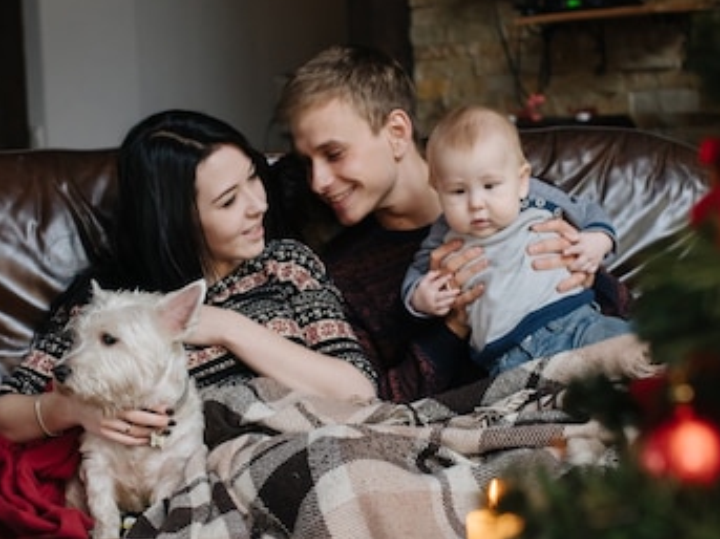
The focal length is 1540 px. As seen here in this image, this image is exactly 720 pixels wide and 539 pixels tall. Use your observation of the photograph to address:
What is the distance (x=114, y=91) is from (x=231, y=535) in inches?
184

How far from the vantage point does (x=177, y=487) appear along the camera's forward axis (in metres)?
2.51

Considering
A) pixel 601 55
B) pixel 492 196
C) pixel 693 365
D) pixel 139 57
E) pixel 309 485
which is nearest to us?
pixel 693 365

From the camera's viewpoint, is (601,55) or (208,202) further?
(601,55)

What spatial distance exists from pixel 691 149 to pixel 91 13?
3.85m

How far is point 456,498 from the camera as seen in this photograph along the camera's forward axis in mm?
2265

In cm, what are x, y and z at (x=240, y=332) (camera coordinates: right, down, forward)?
(-21, 11, 264)

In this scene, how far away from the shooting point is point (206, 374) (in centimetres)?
272

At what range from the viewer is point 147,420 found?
2.47 meters

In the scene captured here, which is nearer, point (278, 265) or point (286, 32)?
point (278, 265)

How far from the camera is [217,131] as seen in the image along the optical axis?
9.36 feet

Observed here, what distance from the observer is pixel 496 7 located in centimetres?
592

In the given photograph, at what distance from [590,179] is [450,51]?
288 cm

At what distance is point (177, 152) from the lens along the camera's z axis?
2804 millimetres

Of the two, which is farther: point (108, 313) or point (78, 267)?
point (78, 267)

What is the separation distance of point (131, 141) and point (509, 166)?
0.70 m

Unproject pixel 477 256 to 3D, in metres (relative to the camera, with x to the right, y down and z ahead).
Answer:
(0.21, -0.02, 2.77)

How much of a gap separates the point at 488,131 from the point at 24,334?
3.09 ft

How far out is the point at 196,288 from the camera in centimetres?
244

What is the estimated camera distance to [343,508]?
222 cm

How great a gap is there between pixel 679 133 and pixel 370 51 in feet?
8.62

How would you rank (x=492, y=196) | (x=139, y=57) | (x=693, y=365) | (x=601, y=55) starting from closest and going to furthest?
(x=693, y=365)
(x=492, y=196)
(x=601, y=55)
(x=139, y=57)

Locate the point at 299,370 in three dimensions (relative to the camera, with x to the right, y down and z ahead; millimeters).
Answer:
(-105, 174, 2655)
